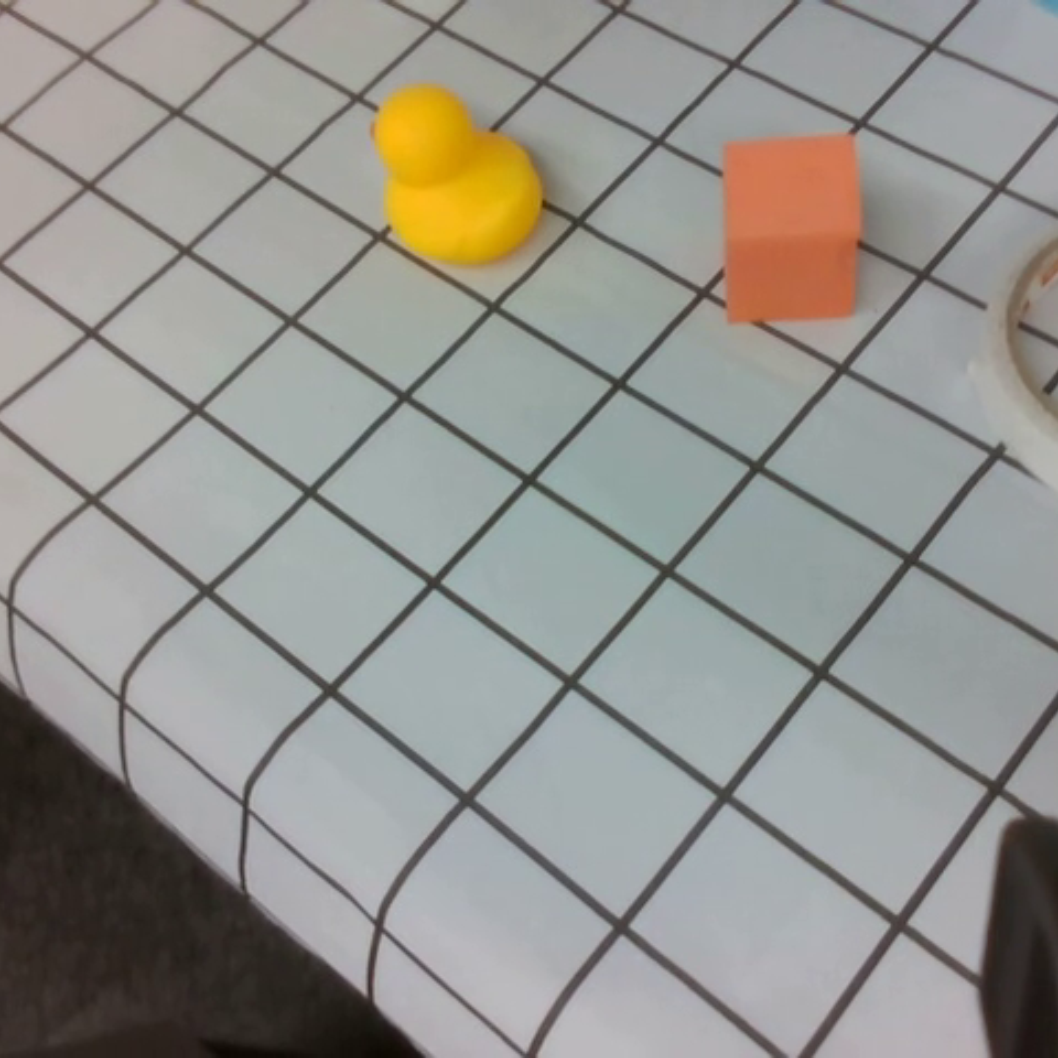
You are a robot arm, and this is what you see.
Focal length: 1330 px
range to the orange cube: 14.0 in
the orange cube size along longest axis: 2.0 in
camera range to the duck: 15.5 in
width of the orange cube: 1.4 in
